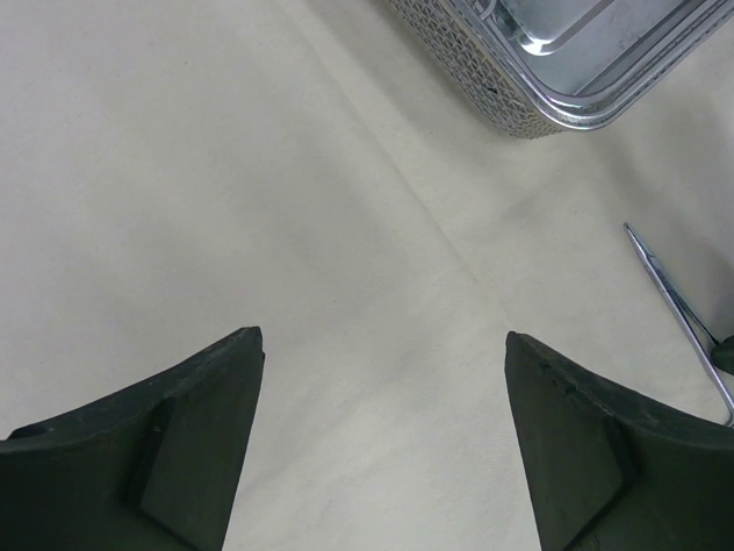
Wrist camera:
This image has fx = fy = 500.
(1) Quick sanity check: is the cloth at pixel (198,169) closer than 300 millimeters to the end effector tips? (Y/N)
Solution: Y
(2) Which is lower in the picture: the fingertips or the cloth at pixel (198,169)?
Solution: the fingertips
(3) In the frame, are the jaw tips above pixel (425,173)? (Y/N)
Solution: N
